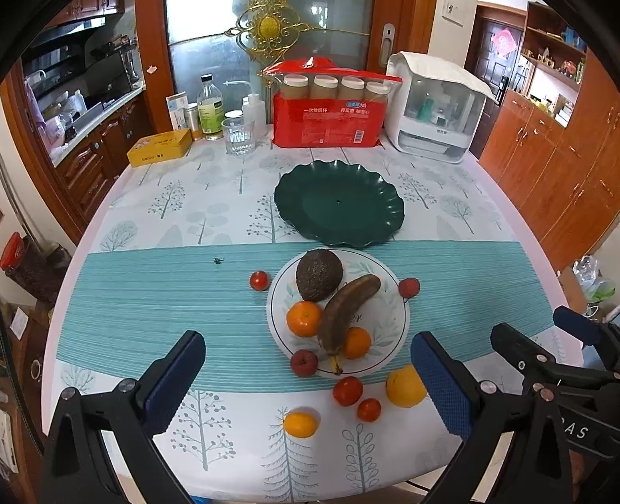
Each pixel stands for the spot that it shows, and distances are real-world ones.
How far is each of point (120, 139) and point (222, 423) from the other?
1962 millimetres

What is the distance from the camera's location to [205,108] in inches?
21.41

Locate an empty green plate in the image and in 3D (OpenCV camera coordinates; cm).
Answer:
(339, 205), at (5.5, -8.7, 45.4)

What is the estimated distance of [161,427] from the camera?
58mm

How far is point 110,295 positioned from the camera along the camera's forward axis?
1.013 feet

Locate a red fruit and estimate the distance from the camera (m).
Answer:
(409, 288), 0.328 m

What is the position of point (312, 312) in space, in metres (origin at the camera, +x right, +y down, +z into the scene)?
(0.003, 0.072, 0.288)

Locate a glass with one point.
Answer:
(239, 135)

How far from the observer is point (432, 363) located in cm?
8.6

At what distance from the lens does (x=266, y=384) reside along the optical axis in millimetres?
261

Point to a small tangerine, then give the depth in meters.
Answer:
(301, 425), 0.211 meters

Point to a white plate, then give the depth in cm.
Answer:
[391, 313], 33.0 cm

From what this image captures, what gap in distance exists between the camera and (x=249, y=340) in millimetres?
295

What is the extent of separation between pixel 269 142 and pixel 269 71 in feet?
0.699

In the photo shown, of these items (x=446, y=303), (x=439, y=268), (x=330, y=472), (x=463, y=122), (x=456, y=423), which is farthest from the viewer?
(x=463, y=122)

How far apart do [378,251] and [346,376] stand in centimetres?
20.9

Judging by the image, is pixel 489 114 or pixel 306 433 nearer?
pixel 306 433

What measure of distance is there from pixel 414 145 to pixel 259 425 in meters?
0.735

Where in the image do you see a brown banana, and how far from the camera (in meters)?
(349, 309), 0.281 meters

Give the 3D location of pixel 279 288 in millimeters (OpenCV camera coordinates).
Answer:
(-44, 51, 346)

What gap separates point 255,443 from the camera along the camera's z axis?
214mm

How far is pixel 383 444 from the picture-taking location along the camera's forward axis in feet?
0.713

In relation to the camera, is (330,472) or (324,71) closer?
(330,472)
